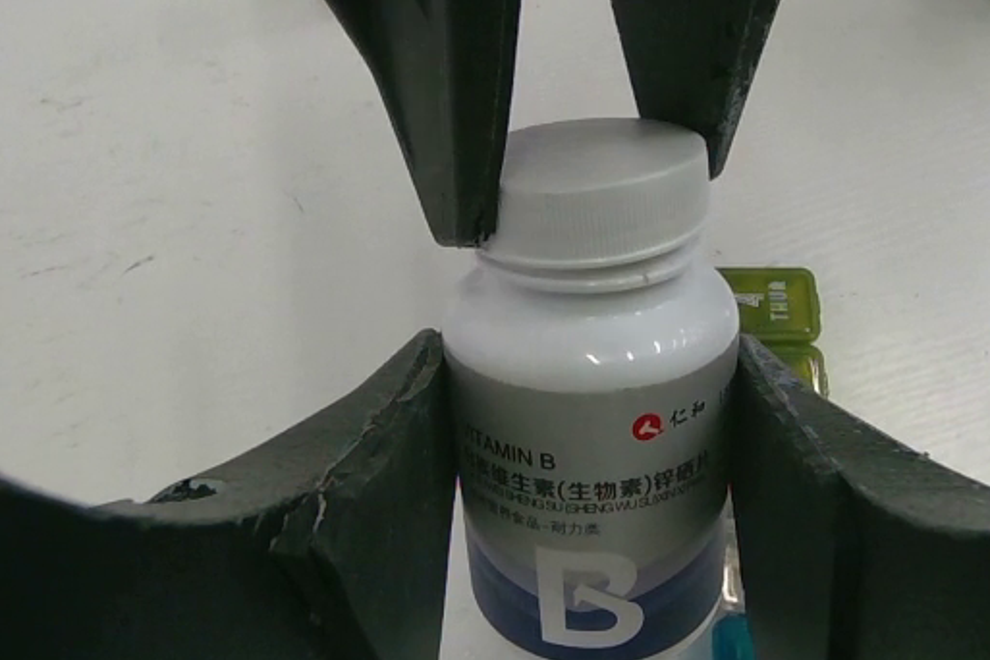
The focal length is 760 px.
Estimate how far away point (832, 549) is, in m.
0.078
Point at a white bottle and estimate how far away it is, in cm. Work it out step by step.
Pixel: (591, 327)
Endpoints: (452, 392), (726, 392)
Apparent span = 726 - 452 = 274 px
Real span ≈ 4.3 cm
Depth = focal length × real span / apparent span = 760 × 4.3 / 274 = 11.9 cm
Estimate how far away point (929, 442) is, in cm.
26.7
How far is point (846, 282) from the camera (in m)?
0.296
